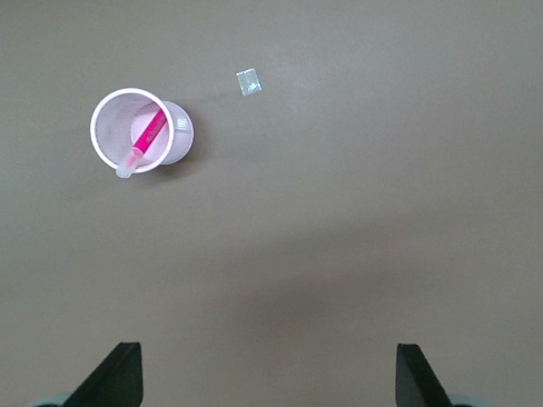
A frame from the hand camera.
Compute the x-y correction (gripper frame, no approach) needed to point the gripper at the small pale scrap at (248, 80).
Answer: left by 5.3 cm, up by 16.7 cm
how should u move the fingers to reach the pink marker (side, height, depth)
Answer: left by 16.5 cm, up by 8.2 cm, forward by 32.1 cm
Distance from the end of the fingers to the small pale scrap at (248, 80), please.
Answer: roughly 43.1 cm
